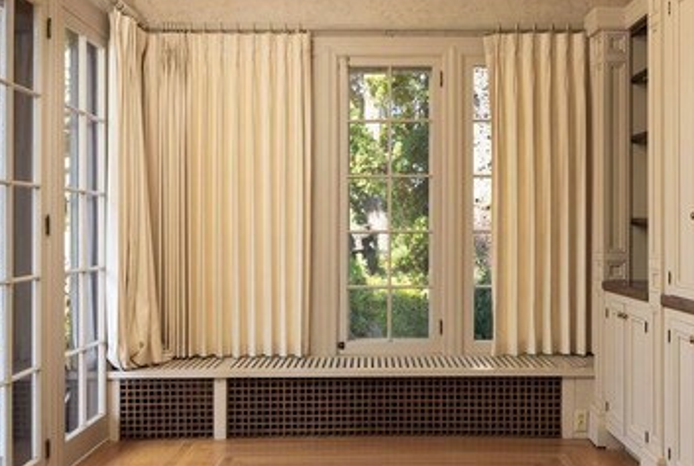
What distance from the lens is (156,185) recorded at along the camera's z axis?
14.8 feet

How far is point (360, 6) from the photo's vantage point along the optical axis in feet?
15.1

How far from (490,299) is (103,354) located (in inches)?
89.8

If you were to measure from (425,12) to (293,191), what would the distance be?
1.35 m

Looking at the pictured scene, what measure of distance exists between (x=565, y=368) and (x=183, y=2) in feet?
10.3

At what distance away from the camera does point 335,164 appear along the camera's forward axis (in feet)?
15.2

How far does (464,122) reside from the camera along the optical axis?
4590 mm

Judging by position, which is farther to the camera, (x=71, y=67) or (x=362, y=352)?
(x=362, y=352)

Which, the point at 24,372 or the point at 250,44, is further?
the point at 250,44

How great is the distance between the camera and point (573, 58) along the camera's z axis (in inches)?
175

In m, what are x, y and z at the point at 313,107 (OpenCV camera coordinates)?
(-0.20, -0.77, 4.63)

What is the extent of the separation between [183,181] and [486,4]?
2.11 meters

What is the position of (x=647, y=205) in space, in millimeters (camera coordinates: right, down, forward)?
(1514, -138, 3724)

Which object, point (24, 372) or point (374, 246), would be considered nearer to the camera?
point (24, 372)

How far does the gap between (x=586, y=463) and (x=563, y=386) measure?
53 cm

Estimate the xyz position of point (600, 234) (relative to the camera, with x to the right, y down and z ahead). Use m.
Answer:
(1.40, 0.01, 4.10)

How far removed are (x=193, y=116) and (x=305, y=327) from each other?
143cm

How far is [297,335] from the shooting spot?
451cm

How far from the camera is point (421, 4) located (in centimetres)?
458

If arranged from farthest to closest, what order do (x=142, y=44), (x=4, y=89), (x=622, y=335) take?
(x=142, y=44), (x=622, y=335), (x=4, y=89)

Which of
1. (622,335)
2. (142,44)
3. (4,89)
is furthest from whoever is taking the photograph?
(142,44)

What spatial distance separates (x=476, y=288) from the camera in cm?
459

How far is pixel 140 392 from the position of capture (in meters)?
4.33
